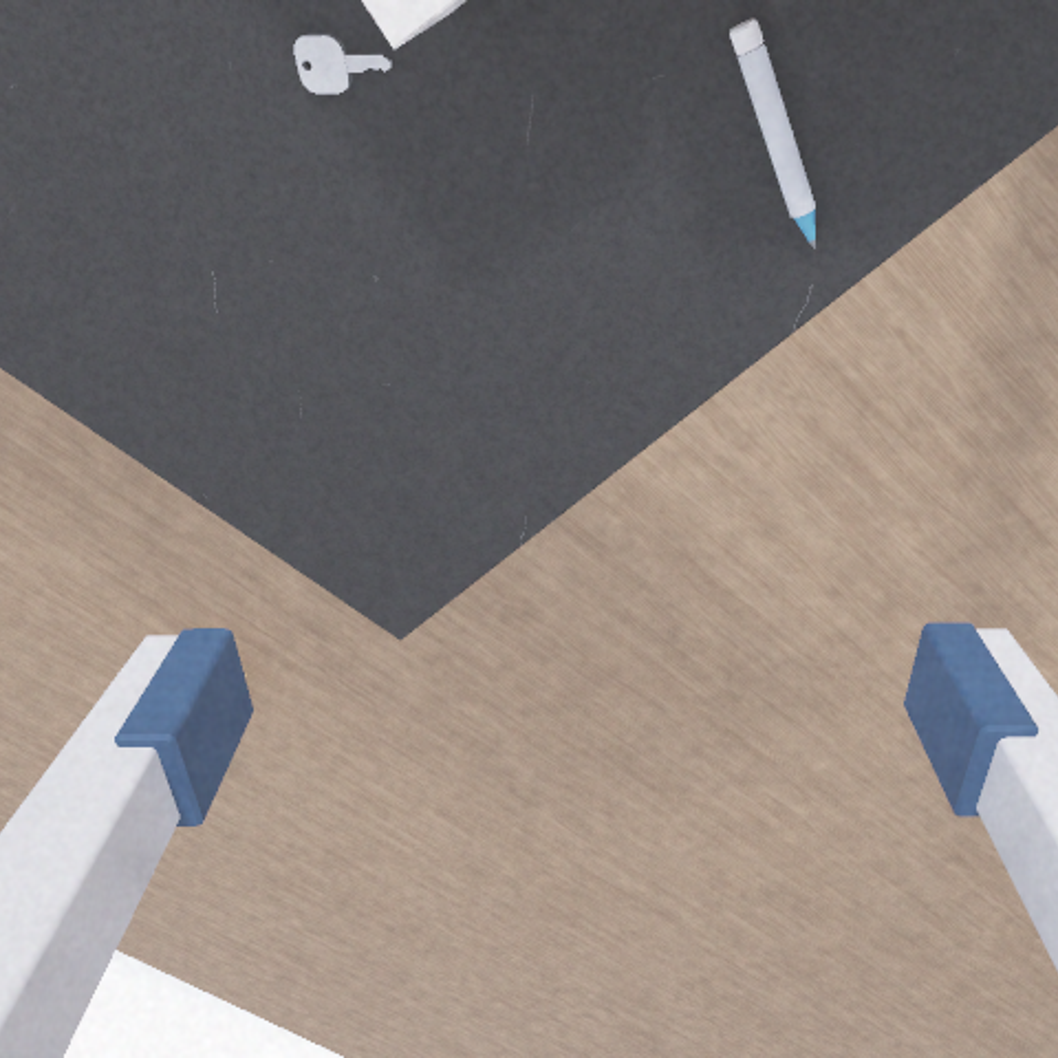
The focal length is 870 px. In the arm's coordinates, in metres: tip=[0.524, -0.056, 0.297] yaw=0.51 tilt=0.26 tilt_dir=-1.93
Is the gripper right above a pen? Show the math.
Pen: at (774, 124)
Where the gripper would land: (725, 95)
Offset right in the picture ≈ 0.021 m
Offset up in the picture ≈ -0.007 m
Picture right, in the arm's axes = (cos(yaw), sin(yaw)) = (cos(0.51), sin(0.51)) = (0.873, 0.488)
Picture up, in the arm's axes = (-sin(yaw), cos(yaw)) = (-0.488, 0.873)
Move = offset right × picture right + offset up × picture up = 0.021 × (0.873, 0.488) + (-0.007) × (-0.488, 0.873) = (0.022, 0.004) m
New position = tip + move = (0.524, -0.056) + (0.022, 0.004) = (0.546, -0.052) m
Distance to move = √(0.022² + 0.004²) = 0.022 m
Lined up (within 0.02 m)? 0.022 ≥ 0.02, so no
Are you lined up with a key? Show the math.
Key: at (331, 62)
Where the gripper would land: (725, 95)
Offset right in the picture ≈ -0.159 m
Offset up in the picture ≈ 0.004 m
Picture right, in the arm's axes = (cos(yaw), sin(yaw)) = (cos(0.51), sin(0.51)) = (0.873, 0.488)
Picture up, in the arm's axes = (-sin(yaw), cos(yaw)) = (-0.488, 0.873)
Move = offset right × picture right + offset up × picture up = -0.159 × (0.873, 0.488) + 0.004 × (-0.488, 0.873) = (-0.141, -0.074) m
New position = tip + move = (0.524, -0.056) + (-0.141, -0.074) = (0.383, -0.130) m
Distance to move = √((-0.141)² + (-0.074)²) = 0.159 m
Lined up (within 0.02 m)? 0.159 ≥ 0.02, so no
